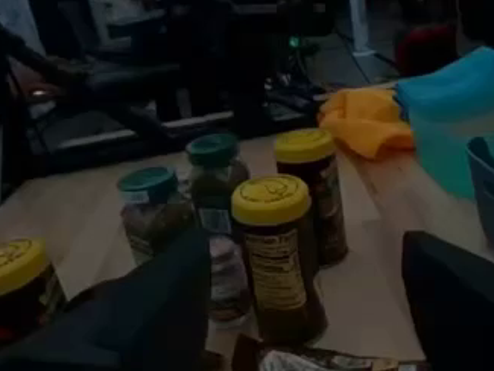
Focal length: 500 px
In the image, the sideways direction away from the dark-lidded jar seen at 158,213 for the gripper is right.
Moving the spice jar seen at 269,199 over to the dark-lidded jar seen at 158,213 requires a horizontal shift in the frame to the left.
